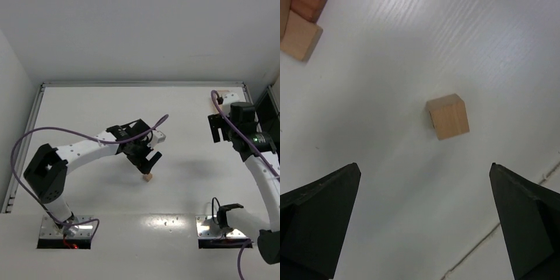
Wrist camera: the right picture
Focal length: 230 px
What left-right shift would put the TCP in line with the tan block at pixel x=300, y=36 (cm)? Estimate: 9.2cm to the left.
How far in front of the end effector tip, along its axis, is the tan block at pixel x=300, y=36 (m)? Something like 0.086m.
